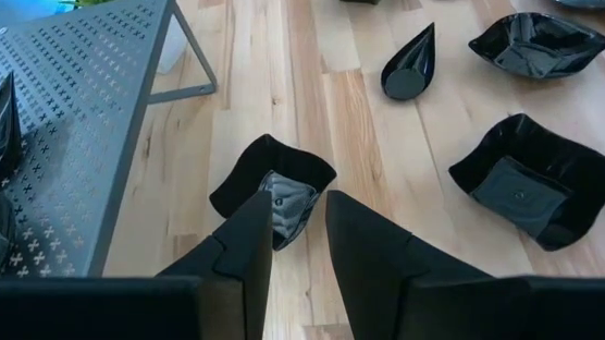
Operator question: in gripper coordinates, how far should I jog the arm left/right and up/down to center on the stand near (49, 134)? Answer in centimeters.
You'd move 17.3 centimeters left and 2.4 centimeters down.
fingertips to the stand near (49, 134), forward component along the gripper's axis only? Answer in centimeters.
Around 14.9 centimeters forward.
